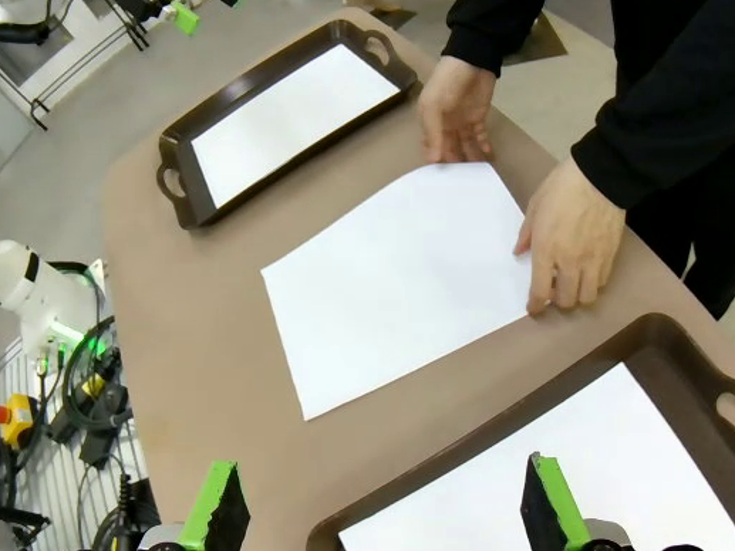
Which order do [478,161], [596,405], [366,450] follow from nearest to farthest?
1. [596,405]
2. [366,450]
3. [478,161]

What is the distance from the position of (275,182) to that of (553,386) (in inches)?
18.35

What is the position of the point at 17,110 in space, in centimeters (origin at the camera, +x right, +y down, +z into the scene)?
(-319.8, -158.4, 378.6)

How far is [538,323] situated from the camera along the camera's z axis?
470 mm

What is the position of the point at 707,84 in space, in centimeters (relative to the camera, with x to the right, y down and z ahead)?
(25.5, -15.1, 31.2)

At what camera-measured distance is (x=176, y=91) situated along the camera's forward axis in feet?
9.800

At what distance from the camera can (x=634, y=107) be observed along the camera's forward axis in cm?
35.5

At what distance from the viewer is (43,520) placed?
2.039 ft

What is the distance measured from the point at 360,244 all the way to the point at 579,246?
0.849ft

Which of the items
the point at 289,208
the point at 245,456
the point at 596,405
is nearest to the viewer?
the point at 596,405

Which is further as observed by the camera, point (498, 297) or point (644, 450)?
point (498, 297)

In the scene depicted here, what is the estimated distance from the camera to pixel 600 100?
1716 millimetres

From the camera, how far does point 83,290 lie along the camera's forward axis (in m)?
0.884

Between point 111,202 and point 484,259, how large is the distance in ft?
2.237

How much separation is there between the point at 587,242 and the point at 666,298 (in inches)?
4.24

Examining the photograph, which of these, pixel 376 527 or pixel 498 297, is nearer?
pixel 376 527

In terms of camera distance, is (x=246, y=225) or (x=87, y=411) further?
(x=87, y=411)

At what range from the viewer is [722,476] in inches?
13.07

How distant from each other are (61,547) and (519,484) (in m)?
0.772

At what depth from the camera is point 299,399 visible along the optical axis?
51.7 cm

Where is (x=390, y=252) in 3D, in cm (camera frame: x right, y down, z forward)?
(2.5, -2.6, 57.2)

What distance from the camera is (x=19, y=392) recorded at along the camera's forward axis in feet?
2.968

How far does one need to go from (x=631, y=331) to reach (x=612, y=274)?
7.9cm
